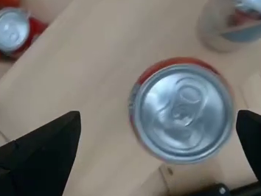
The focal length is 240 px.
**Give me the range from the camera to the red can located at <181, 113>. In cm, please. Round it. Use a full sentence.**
The red can located at <181, 113> has a depth from the camera of 13 cm.

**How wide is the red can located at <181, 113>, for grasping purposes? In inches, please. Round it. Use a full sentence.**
From the image, the width of the red can located at <181, 113> is estimated at 2 in.

